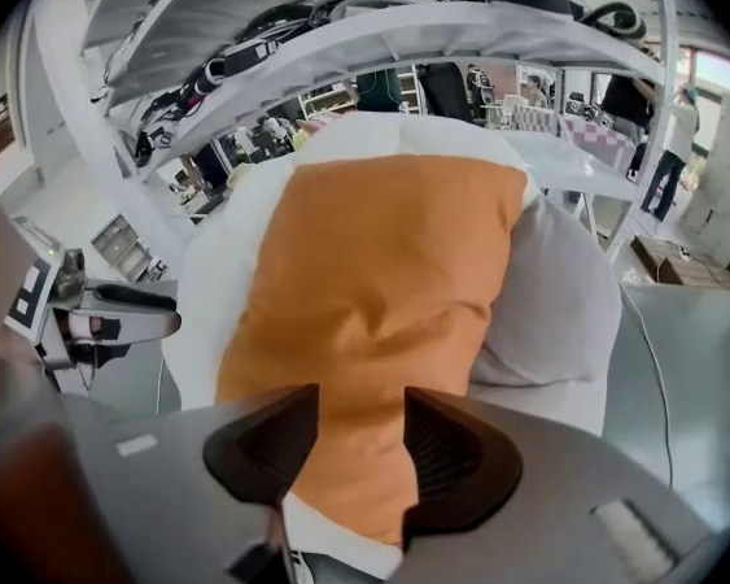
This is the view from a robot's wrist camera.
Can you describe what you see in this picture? My open gripper is facing an orange pillow resting against white and grey cushions, with another gripper on the left, a metal shelf overhead and people in a cluttered room behind.
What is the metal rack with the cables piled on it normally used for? It is normally used for storing things on its shelves.
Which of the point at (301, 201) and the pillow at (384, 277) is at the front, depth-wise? the pillow at (384, 277)
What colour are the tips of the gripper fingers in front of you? The tips of the gripper fingers are black.
